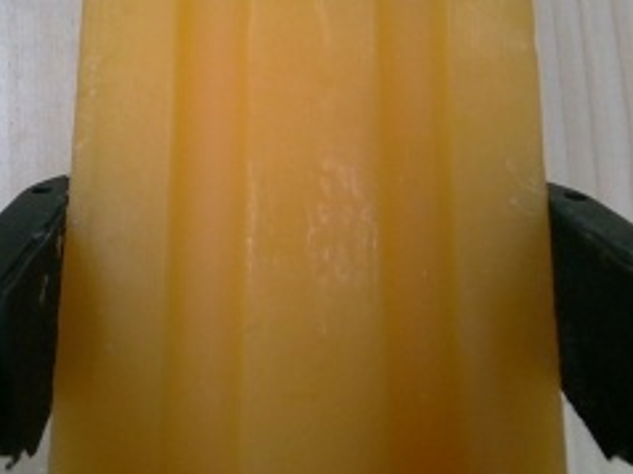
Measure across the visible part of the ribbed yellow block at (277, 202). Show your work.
Real span ≈ 6.6 cm
Endpoints: (72, 202), (544, 202)
Span in pixels = 544 - 72 = 472 px
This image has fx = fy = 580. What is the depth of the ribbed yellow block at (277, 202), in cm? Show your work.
Distance from the camera = focal length · real span / span in pixels = 580 · 6.6 / 472 = 8.1 cm
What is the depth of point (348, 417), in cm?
7.4
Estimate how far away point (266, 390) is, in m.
0.07
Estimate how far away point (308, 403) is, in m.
0.07
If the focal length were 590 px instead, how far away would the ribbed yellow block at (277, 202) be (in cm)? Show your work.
Distance from the camera = focal length · real span / span in pixels = 590 · 6.6 / 472 = 8.2 cm
